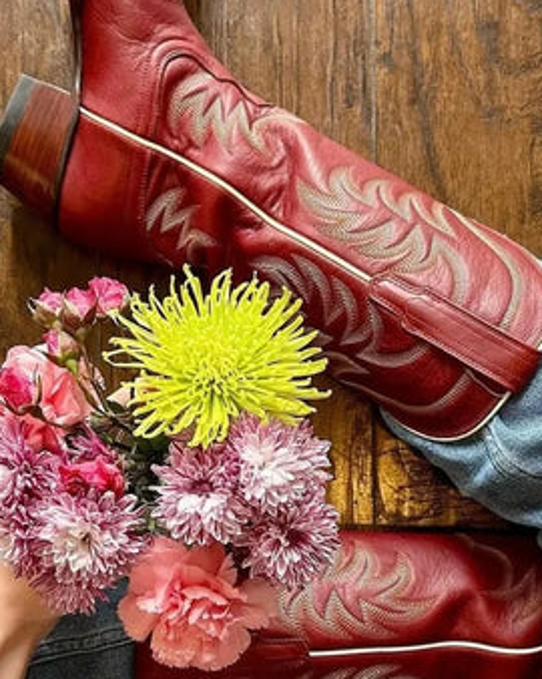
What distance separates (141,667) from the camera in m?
0.86

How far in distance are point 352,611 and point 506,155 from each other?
0.46 metres

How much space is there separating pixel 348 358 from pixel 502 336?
14 cm

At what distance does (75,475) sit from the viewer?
507 millimetres

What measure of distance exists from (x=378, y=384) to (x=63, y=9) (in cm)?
47

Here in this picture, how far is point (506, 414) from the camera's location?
847 mm

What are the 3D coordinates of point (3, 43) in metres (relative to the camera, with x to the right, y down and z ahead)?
(-0.26, -0.28, 0.99)

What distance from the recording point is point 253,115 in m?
0.91

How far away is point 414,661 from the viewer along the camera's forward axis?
2.88ft

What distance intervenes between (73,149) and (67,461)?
0.47 m

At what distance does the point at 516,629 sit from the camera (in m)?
0.89

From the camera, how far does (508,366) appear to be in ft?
2.75

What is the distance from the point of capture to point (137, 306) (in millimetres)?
519

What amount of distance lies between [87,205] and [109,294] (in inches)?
13.9

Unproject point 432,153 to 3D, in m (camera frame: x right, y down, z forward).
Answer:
(0.16, -0.18, 0.99)

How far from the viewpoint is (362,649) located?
872 millimetres

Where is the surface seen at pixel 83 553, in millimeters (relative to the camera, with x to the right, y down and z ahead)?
(-93, 106, 504)

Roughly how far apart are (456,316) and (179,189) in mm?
269
